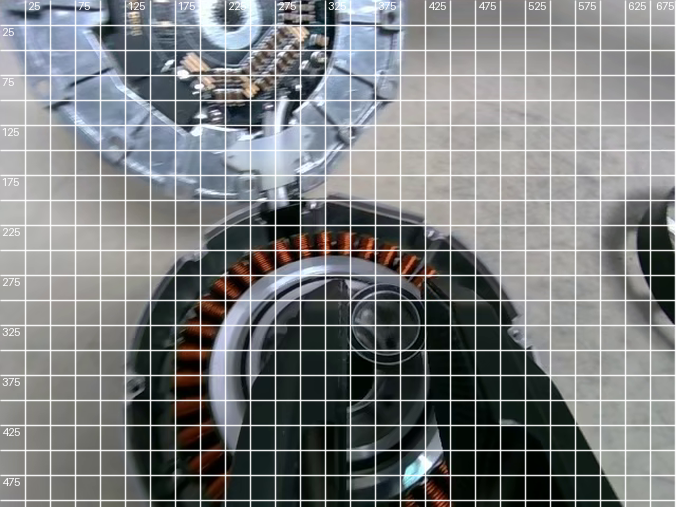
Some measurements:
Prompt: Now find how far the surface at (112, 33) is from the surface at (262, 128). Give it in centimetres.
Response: 3.9 cm

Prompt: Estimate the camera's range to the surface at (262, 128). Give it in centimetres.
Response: 10.7 cm

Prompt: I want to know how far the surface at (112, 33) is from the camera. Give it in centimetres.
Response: 9.3 cm

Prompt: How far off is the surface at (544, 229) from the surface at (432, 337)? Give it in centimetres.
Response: 8.6 cm

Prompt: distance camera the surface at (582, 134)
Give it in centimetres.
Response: 18.2 cm

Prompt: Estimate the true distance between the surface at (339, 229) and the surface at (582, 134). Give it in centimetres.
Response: 13.3 cm

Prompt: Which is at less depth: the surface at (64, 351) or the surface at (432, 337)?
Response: the surface at (432, 337)

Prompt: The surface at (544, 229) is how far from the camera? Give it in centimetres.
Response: 15.1 cm

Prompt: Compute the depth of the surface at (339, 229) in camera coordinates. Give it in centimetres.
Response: 12.1 cm

